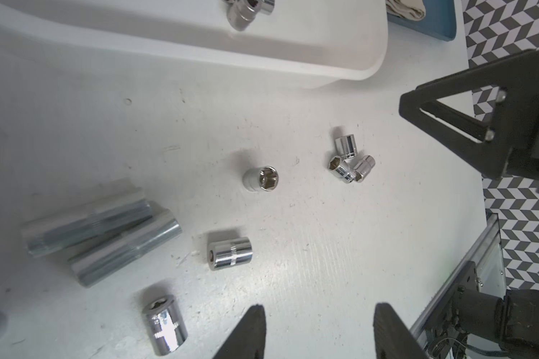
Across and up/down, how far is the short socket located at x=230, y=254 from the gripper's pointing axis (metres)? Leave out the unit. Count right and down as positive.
(-0.048, 0.032)

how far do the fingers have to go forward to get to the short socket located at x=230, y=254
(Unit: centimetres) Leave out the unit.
5.6

